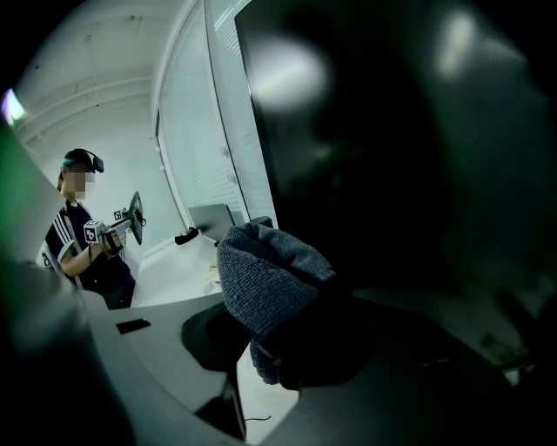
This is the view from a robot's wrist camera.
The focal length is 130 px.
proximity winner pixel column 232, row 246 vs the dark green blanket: No dark green blanket in view
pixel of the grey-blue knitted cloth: column 271, row 279
